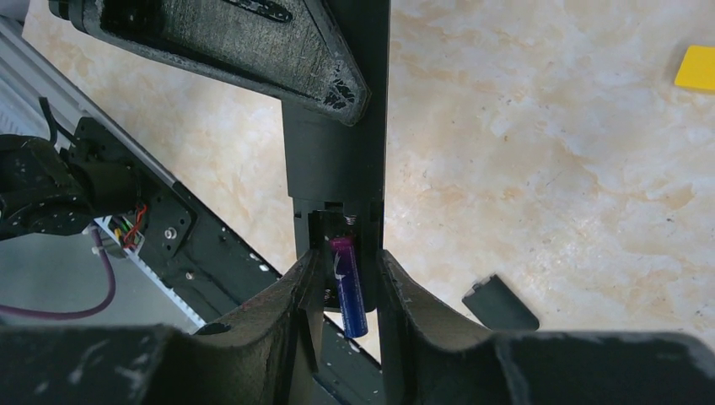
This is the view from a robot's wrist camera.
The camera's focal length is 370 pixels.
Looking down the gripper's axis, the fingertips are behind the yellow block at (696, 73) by five inches.
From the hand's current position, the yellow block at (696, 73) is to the right.
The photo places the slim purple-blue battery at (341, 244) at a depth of six inches.
